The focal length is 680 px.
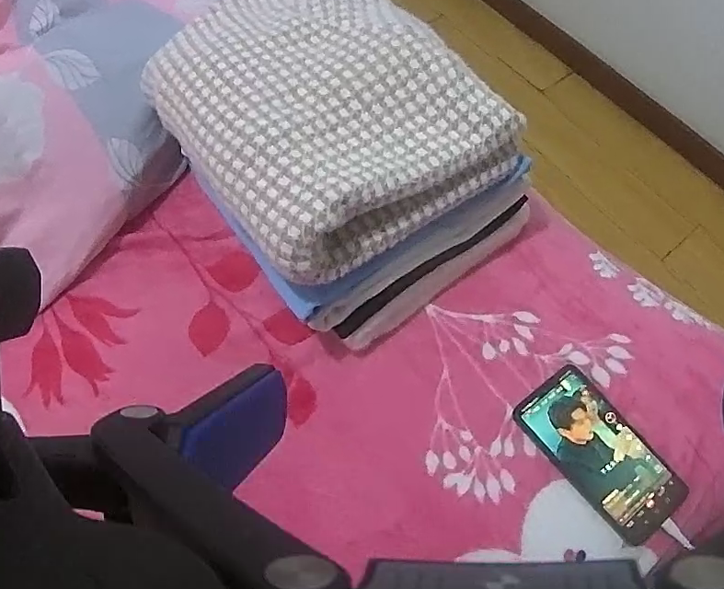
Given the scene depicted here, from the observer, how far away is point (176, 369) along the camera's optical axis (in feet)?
2.014

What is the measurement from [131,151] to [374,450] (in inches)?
14.65

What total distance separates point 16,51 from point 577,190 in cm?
113.0

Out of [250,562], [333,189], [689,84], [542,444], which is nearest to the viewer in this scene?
[250,562]

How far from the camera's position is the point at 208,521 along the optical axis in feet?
0.234

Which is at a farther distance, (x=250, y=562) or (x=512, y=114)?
(x=512, y=114)

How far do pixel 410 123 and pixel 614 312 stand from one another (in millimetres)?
251

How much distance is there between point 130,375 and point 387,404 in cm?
24.4

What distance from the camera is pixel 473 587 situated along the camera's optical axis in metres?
0.059

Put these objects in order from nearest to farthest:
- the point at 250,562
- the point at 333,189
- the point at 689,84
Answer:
1. the point at 250,562
2. the point at 333,189
3. the point at 689,84

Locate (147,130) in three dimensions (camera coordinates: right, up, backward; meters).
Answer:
(-0.220, 0.157, -0.659)

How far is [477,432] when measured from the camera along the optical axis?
527mm

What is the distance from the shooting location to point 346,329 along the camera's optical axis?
0.532m

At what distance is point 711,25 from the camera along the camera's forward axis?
3.647ft

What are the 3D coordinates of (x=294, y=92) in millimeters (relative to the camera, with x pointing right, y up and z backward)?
(-53, 147, -495)

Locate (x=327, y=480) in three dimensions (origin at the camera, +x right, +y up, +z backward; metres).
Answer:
(-0.031, -0.145, -0.526)

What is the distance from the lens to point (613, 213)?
1.363 metres

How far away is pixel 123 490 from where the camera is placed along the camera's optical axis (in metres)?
0.085

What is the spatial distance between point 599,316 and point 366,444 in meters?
0.231

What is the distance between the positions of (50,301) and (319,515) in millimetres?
342

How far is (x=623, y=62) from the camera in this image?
139.4cm

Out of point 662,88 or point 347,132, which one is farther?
point 662,88

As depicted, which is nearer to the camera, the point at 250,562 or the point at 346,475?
the point at 250,562
